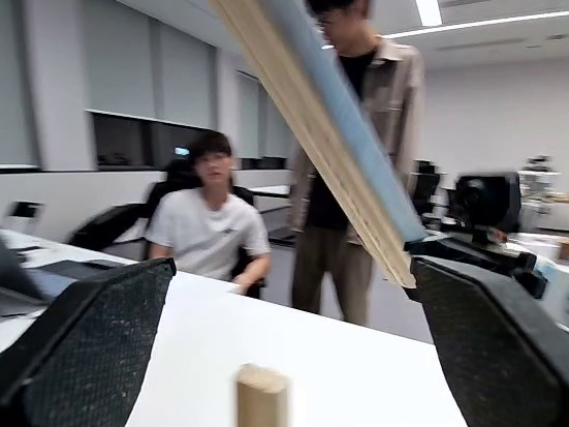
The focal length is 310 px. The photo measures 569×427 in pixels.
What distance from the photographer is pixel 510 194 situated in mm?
240

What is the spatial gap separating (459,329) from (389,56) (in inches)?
40.63

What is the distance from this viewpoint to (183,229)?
117.2 cm

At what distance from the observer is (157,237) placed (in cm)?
116.8

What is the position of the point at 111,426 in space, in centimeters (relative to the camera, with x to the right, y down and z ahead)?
(-3.7, 4.5, 6.2)

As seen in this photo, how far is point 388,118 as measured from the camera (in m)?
0.944

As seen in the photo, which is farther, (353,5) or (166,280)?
(353,5)

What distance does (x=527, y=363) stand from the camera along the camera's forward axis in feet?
0.166

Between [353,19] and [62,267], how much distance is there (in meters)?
1.118

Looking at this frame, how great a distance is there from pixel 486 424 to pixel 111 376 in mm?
79

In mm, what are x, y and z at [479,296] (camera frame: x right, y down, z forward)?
(41, 18, 65)

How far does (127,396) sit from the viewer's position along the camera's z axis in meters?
0.070

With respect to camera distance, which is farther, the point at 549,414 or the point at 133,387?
the point at 133,387

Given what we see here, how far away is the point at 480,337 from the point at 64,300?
86mm

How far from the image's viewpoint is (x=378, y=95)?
0.952m

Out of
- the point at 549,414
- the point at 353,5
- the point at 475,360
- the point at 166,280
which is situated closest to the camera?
the point at 549,414

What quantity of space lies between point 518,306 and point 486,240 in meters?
0.214

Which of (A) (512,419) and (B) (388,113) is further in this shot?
(B) (388,113)

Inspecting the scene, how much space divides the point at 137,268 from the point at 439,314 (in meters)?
0.081

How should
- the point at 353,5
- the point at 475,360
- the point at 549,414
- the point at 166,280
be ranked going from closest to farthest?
the point at 549,414, the point at 475,360, the point at 166,280, the point at 353,5

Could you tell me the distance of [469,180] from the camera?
0.815ft

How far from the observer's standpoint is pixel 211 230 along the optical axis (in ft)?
3.923

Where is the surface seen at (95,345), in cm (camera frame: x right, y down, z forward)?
(-3.7, 2.6, 5.9)
